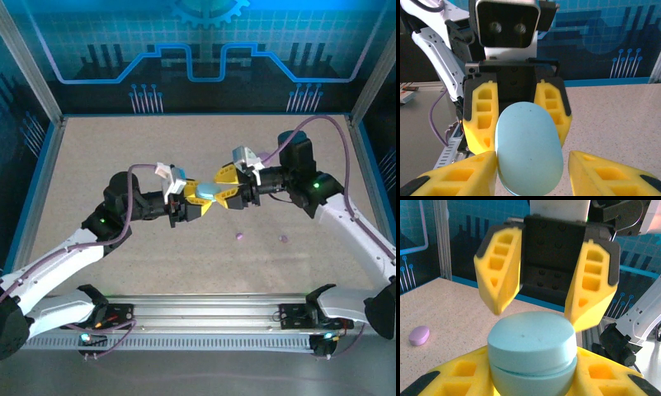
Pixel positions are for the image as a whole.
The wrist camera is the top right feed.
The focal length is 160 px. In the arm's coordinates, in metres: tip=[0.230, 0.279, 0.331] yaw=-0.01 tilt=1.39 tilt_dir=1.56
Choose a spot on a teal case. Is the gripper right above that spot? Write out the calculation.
Teal case: pixel (527, 147)
Where the gripper would land: (533, 158)
Gap right in the picture ~ -0.003 m
Gap up in the picture ~ 0.003 m
Picture right, in the arm's axes = (cos(yaw), sin(yaw)) = (cos(-0.01), sin(-0.01)) = (1.000, -0.010)
Picture up, in the arm's axes = (-sin(yaw), cos(yaw)) = (0.010, 1.000)
Move = gap right * picture right + gap up * picture up = -0.003 * (1.000, -0.010) + 0.003 * (0.010, 1.000) = (-0.003, 0.003) m
New position = tip + move = (0.230, 0.279) + (-0.003, 0.003) = (0.227, 0.282) m
Distance to move = sqrt((-0.003)**2 + 0.003**2) = 0.004 m
Lined up (within 0.02 m)? 0.004 < 0.02, so yes
